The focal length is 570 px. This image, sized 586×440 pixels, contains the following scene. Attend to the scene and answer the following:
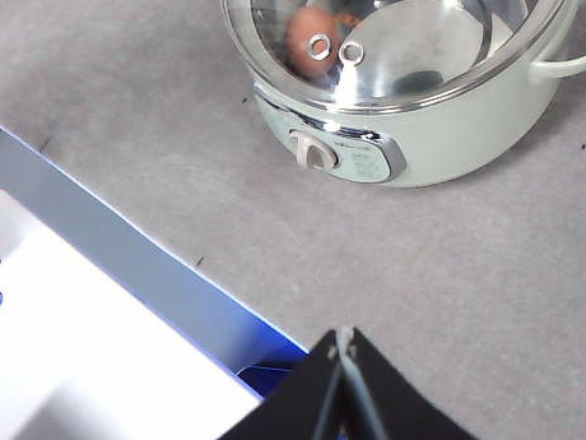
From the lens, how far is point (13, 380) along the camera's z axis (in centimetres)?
55.1

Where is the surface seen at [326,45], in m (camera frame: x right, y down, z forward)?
(0.027, -0.140, 0.463)

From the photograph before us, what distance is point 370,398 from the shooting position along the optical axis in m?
0.095

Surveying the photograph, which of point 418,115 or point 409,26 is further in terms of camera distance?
point 409,26

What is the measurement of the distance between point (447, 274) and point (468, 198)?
65 mm

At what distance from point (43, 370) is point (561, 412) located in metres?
0.447

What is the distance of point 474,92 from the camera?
0.339m

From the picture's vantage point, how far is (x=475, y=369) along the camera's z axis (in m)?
0.408

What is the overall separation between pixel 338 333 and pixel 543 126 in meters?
0.394

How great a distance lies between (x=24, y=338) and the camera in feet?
1.902

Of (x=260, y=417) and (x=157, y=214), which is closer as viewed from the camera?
(x=260, y=417)

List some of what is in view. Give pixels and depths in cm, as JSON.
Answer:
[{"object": "pot", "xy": [436, 133], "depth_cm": 36.6}]

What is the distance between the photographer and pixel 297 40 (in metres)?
0.461

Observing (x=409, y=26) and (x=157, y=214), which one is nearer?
(x=409, y=26)

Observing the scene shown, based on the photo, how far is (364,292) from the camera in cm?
45.3

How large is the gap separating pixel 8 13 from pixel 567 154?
617 millimetres

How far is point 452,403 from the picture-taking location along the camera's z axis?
405mm

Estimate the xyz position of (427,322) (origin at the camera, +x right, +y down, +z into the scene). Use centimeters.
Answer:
(10.2, 7.8, 43.0)
